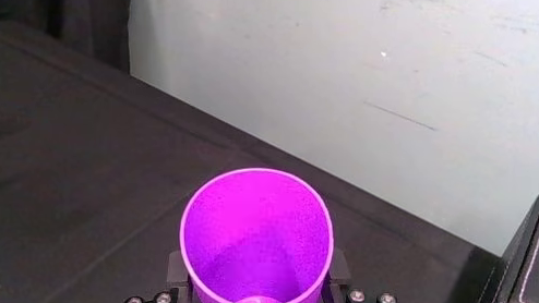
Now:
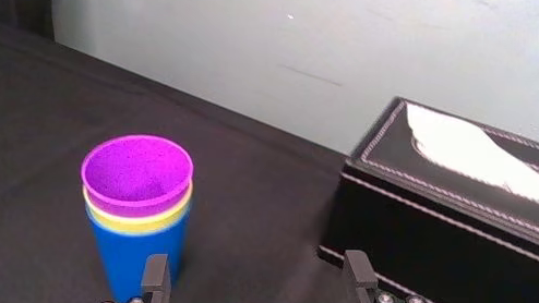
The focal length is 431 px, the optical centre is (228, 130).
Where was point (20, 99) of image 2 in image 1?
[103, 150]
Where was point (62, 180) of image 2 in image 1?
[151, 258]
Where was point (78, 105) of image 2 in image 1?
[161, 159]
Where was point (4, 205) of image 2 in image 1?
[93, 289]
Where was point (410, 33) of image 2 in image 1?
[530, 82]
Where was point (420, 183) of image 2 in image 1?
out of view
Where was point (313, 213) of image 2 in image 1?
out of view
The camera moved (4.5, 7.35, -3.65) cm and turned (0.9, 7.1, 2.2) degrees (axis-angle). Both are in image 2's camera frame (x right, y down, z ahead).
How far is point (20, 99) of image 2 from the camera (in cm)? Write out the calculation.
In image 1: (103, 150)
Lens distortion: small
With the camera's turn undone = (103, 150) rotated by (-0.9, -7.1, -2.2) degrees = (44, 164)
Disparity in y = 164 - 99 = 65 px
Pixels from centre = 164 - 130 = 34 px
Depth = (focal length * move down - pixels from centre * move ahead) / disparity = (431 * 7.35 - 34 * (-3.65)) / 65 = (3167.85 - (-124.1)) / 65 = 3291.95 / 65 = 50.6 cm
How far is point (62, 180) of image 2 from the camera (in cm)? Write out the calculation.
In image 1: (151, 258)
Lens distortion: small
With the camera's turn undone = (151, 258) rotated by (-0.9, -7.1, -2.2) degrees = (99, 273)
Disparity in y = 273 - 180 = 93 px
Pixels from centre = 273 - 130 = 143 px
Depth = (focal length * move down - pixels from centre * move ahead) / disparity = (431 * 7.35 - 143 * (-3.65)) / 93 = (3167.85 - (-521.95)) / 93 = 3689.8 / 93 = 39.7 cm
